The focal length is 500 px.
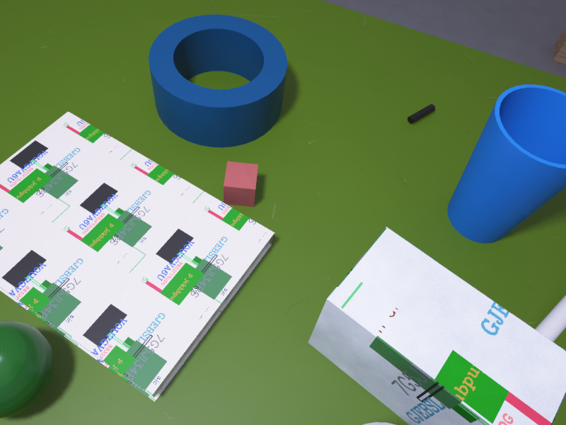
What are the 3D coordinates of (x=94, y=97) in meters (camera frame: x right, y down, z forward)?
(-0.169, -0.103, 0.447)

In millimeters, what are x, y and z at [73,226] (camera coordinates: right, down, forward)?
(-149, 10, 356)

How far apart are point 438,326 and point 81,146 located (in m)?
0.30

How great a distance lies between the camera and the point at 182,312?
0.33 metres

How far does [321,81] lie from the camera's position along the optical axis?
48.7 cm

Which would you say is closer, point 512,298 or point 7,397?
point 7,397

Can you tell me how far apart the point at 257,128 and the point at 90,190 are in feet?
0.47

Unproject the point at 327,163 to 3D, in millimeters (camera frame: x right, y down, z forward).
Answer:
(38, -42, 432)

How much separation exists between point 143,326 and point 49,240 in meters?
0.09

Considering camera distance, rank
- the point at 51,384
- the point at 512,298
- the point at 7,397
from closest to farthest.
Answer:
the point at 7,397 < the point at 51,384 < the point at 512,298

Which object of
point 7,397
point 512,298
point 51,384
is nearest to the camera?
point 7,397

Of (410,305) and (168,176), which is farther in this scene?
(168,176)

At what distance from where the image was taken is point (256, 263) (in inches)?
14.64

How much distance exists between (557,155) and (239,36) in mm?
277

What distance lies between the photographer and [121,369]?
305mm

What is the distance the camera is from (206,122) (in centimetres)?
40.5

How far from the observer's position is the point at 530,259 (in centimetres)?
39.9

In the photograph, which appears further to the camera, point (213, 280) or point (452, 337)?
point (213, 280)

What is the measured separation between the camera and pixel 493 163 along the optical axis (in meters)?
0.33

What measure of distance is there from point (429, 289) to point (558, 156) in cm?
15.9

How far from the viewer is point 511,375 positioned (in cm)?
26.6

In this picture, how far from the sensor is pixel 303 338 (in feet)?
1.13

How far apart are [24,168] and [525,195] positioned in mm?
362
